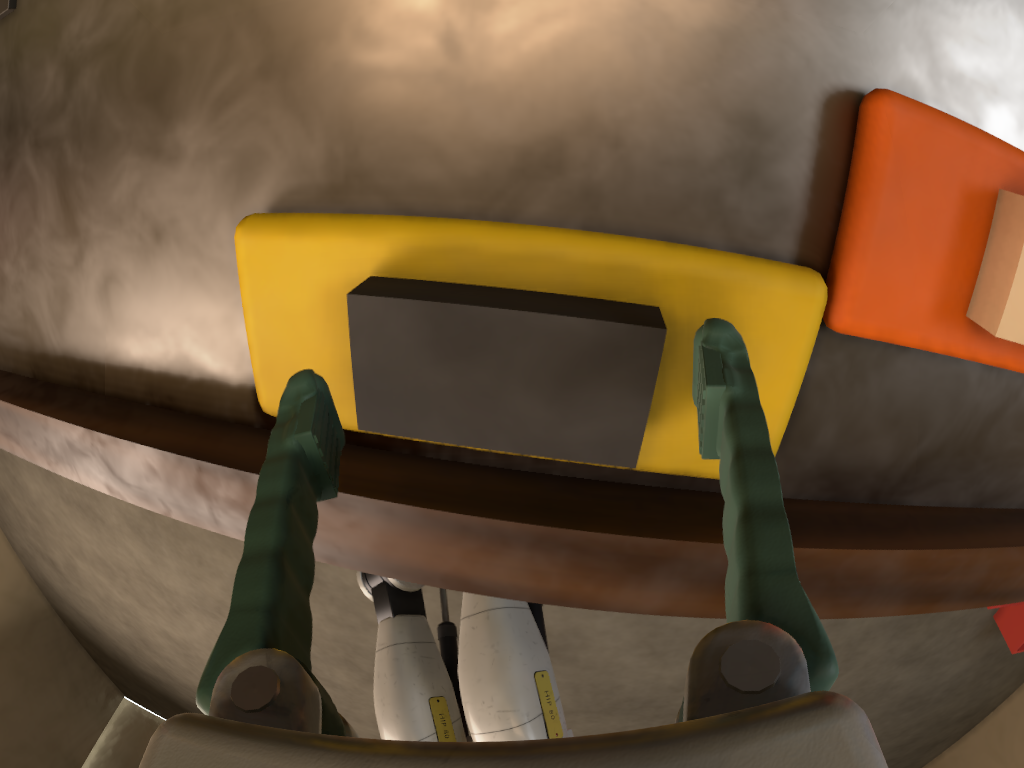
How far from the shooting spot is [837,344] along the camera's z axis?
8.40 inches

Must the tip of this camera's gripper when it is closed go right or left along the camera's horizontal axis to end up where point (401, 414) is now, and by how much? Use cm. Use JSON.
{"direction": "left", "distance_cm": 4.5}

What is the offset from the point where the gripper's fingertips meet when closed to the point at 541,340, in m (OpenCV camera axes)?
(0.011, -0.016, 0.009)

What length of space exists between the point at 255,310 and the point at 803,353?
24.9 cm

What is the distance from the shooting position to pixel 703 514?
24.7 cm

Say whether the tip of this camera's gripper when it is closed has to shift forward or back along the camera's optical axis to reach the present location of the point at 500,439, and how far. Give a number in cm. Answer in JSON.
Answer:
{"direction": "forward", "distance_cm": 3.2}

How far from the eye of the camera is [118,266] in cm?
24.9

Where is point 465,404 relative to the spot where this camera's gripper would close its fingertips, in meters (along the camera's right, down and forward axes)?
(-0.018, 0.008, 0.026)

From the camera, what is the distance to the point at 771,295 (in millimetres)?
188

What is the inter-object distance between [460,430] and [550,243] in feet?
0.271

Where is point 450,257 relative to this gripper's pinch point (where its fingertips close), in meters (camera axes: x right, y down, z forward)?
(-0.024, -0.050, 0.024)

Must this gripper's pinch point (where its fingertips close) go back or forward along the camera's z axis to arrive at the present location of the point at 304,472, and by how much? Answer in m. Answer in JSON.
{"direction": "back", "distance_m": 0.036}

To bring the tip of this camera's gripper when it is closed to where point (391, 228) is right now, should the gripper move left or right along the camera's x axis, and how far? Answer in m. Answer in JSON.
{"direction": "left", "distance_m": 0.048}

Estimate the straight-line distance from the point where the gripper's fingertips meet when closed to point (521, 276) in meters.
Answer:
0.048

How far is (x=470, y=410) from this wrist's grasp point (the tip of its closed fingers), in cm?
3.3

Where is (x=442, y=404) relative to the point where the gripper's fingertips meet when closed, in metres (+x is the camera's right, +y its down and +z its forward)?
(-0.027, 0.008, 0.028)

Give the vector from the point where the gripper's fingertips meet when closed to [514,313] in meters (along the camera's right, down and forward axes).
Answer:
(0.002, -0.025, 0.006)

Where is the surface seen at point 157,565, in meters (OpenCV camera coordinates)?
(-1.640, 0.840, 1.907)

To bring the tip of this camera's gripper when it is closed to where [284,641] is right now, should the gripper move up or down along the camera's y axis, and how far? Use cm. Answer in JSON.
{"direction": "down", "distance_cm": 5.0}

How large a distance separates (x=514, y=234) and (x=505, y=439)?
8.2 centimetres
